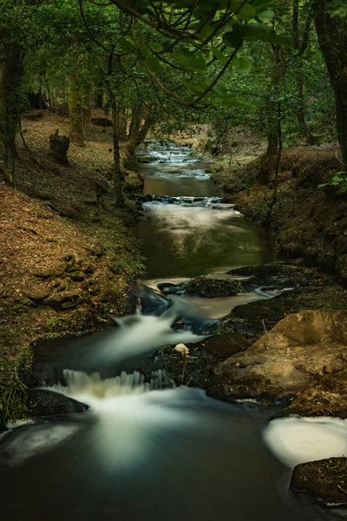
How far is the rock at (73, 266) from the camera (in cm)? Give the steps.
Endpoints: (64, 268), (80, 268)
Physical size ≈ 31.3 cm
Size in the image = 80 - 64 = 16 px
Focal length ≈ 430 px
Distance from the camera = focal length * physical size / size in the image = 430 * 31.3 / 16 = 841.2 cm
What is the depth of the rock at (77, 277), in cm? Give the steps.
Endpoints: (68, 275), (84, 275)
Physical size ≈ 31.6 cm
Size in the image = 84 - 68 = 16 px
Distance from the camera = focal length * physical size / size in the image = 430 * 31.6 / 16 = 849.2 cm
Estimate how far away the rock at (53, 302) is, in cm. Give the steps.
Endpoints: (44, 302), (61, 302)
Physical size ≈ 29.6 cm
Size in the image = 61 - 44 = 17 px
Distance from the camera = focal length * physical size / size in the image = 430 * 29.6 / 17 = 748.7 cm
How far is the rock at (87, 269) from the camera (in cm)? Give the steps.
Endpoints: (81, 267), (95, 267)
Physical size ≈ 30.1 cm
Size in the image = 95 - 81 = 14 px
Distance from the camera = focal length * physical size / size in the image = 430 * 30.1 / 14 = 924.5 cm
